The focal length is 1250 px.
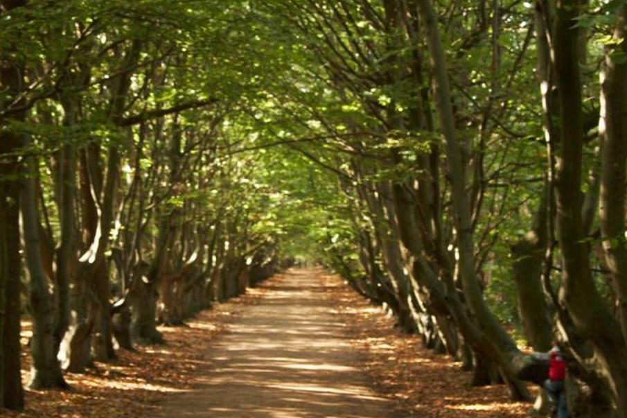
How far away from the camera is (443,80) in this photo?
15.3m

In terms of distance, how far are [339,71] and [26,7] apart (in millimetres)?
8137

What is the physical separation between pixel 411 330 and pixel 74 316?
19402mm

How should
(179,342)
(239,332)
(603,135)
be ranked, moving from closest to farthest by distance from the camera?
(603,135) → (179,342) → (239,332)

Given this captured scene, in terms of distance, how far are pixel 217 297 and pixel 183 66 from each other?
47.7m

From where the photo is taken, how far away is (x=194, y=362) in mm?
29781

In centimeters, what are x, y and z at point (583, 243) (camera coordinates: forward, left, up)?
(1069, -226, -29)

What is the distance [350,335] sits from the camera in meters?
43.4

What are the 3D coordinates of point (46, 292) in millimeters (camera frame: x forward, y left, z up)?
(19823, 4303, -1338)

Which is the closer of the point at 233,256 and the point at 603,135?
the point at 603,135

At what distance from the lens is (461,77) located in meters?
20.0

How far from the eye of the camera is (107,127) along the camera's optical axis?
13985 millimetres

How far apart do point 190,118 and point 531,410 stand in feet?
30.1

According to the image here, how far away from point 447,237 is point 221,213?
71.7 feet

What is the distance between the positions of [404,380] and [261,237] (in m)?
46.5

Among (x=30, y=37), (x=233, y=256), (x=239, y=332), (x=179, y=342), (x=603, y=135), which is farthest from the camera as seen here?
(x=233, y=256)

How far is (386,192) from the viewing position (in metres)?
27.1

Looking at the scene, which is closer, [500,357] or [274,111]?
[500,357]

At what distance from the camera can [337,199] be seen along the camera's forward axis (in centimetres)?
3748

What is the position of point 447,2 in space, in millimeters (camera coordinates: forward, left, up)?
(20731, -2200, 3398)

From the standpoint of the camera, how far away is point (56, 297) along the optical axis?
23.0 meters

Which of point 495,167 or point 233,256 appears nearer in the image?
point 495,167

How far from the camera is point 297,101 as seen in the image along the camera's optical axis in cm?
2145
